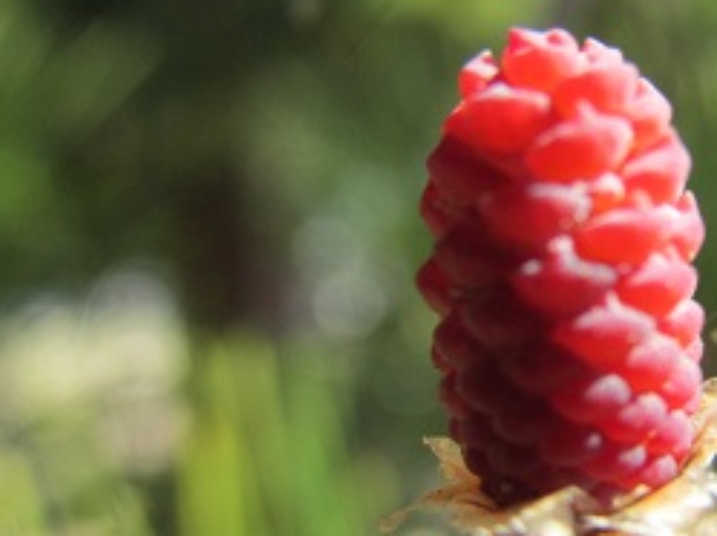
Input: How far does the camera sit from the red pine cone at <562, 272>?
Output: Somewhere near 5.0 centimeters.
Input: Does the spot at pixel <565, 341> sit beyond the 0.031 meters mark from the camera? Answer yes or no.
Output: yes
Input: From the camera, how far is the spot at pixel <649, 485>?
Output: Depth: 5.3 centimeters.
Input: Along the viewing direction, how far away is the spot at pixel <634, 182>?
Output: The spot at pixel <634, 182> sits about 5.2 centimeters away.
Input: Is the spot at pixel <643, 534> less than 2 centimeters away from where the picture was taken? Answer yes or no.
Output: no
